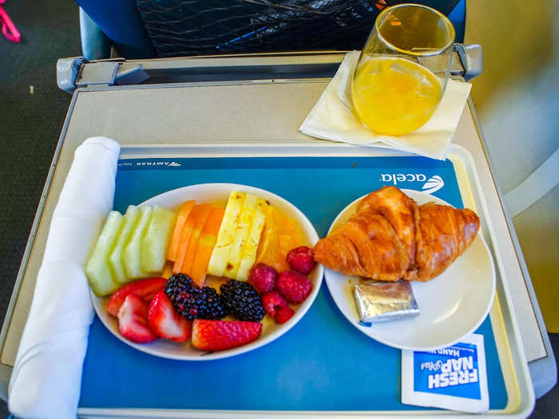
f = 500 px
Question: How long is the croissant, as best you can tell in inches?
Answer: 5.1 inches.

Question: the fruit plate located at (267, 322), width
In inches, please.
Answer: 6.4 inches.

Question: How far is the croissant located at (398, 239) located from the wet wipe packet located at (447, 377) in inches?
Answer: 4.2 inches.

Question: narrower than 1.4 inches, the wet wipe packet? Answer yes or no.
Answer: No.

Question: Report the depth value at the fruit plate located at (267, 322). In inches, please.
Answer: 15.3 inches.

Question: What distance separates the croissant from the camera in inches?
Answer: 15.4 inches.

